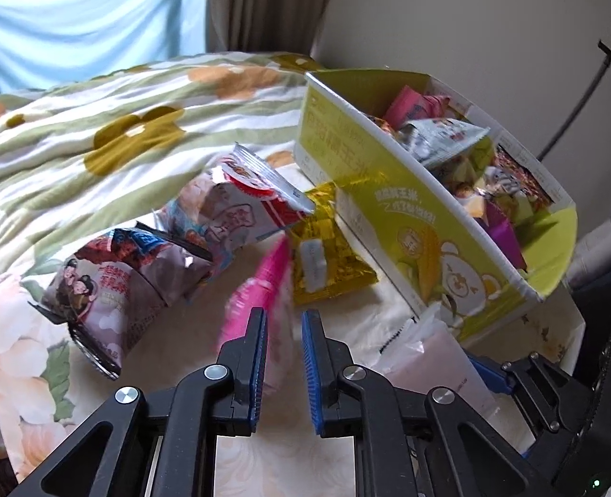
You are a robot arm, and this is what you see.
1. Tell which is farther away: pixel (241, 434) or pixel (523, 332).
pixel (523, 332)
2. Quick one: depth of pixel (320, 110) (meters)? A rough figure will do.
around 0.28 m
3. What's nearer the camera in this picture, pixel (224, 185) or pixel (111, 165)?
pixel (224, 185)
